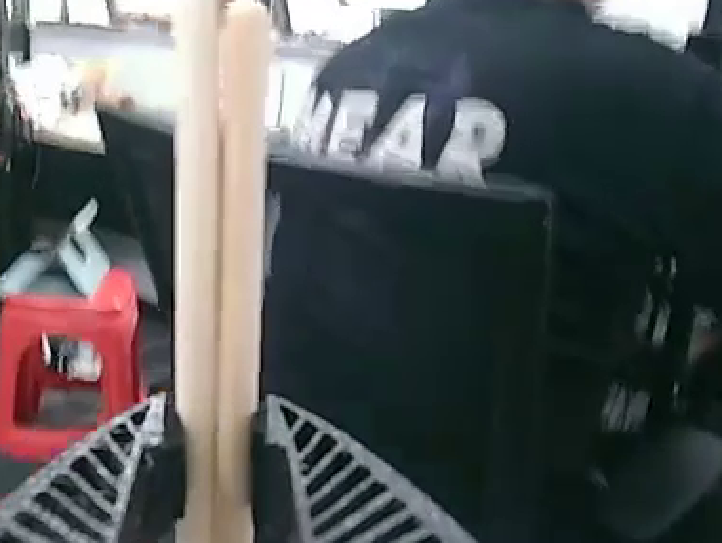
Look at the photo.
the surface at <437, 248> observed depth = 0.663 meters.
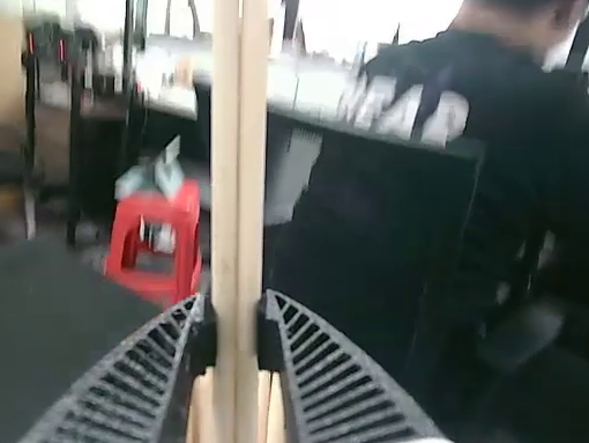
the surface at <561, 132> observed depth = 0.632 meters.
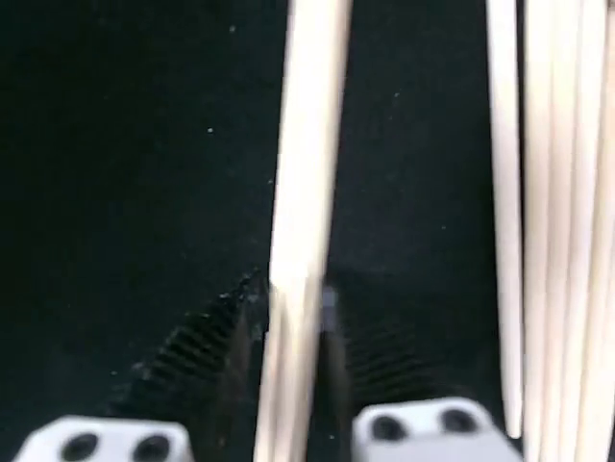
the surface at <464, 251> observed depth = 0.119 meters.
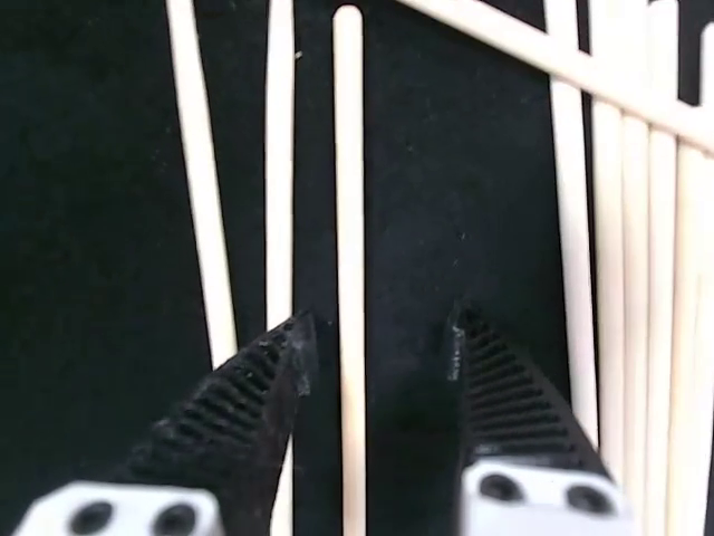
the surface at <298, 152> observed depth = 0.109 meters.
